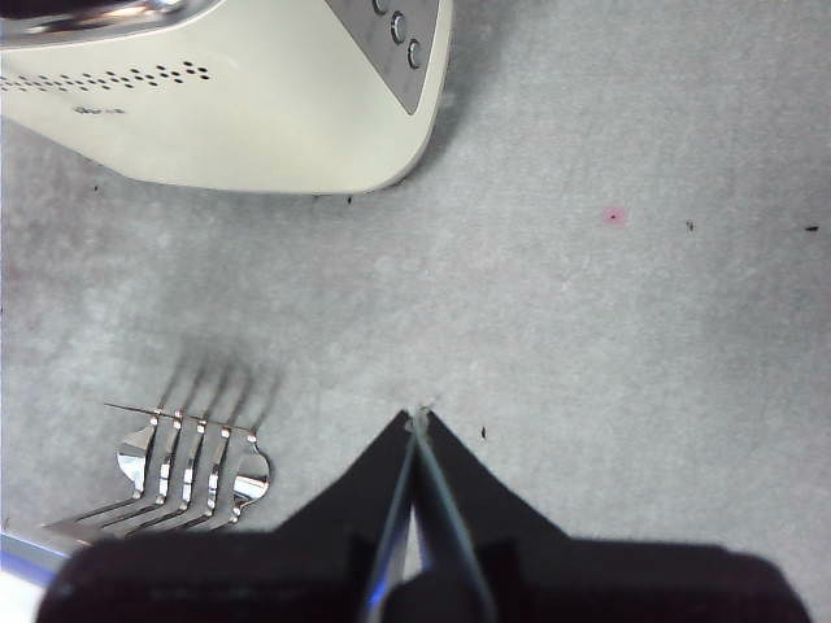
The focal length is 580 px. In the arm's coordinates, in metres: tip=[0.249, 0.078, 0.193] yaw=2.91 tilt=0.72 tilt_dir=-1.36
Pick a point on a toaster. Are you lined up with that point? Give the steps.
Toaster: pixel (259, 117)
Spot straight below the gripper: (546, 450)
Error right in the picture: about -0.099 m
Error up in the picture: about 0.138 m
Picture right, in the arm's axes = (cos(yaw), sin(yaw)) = (cos(2.91), sin(2.91)) = (-0.973, 0.230)
Picture up, in the arm's axes = (-sin(yaw), cos(yaw)) = (-0.230, -0.973)
Move = error right * picture right + error up * picture up = -0.099 * (-0.973, 0.230) + 0.138 * (-0.230, -0.973) = (0.065, -0.157) m
Target = tip + move = (0.249, 0.078) + (0.065, -0.157) = (0.314, -0.079) m
Length of the move = sqrt(0.065^2 + (-0.157)^2) = 0.170 m
Lined up (within 0.02 m)? 0.170 >= 0.02, so no
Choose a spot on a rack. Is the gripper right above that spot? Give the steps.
Rack: pixel (181, 461)
Spot straight below the gripper: (546, 450)
Error right in the picture: about -0.226 m
Error up in the picture: about -0.005 m
Picture right, in the arm's axes = (cos(yaw), sin(yaw)) = (cos(2.91), sin(2.91)) = (-0.973, 0.230)
Picture up, in the arm's axes = (-sin(yaw), cos(yaw)) = (-0.230, -0.973)
Move = error right * picture right + error up * picture up = -0.226 * (-0.973, 0.230) + (-0.005) * (-0.230, -0.973) = (0.221, -0.047) m
Target = tip + move = (0.249, 0.078) + (0.221, -0.047) = (0.470, 0.031) m
Length of the move = sqrt(0.221^2 + (-0.047)^2) = 0.226 m
Lined up (within 0.02 m)? 0.226 >= 0.02, so no
